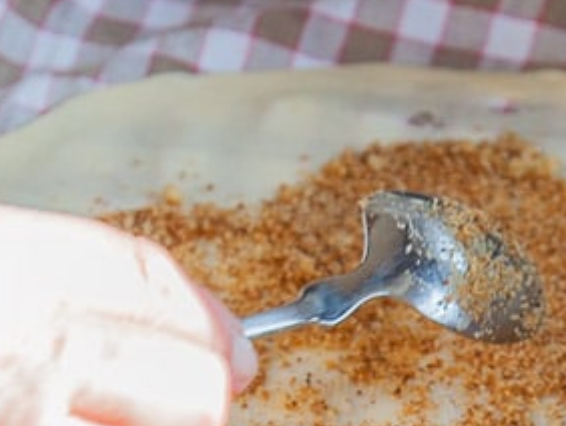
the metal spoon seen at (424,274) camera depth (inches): 30.2
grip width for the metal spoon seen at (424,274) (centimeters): 2.8
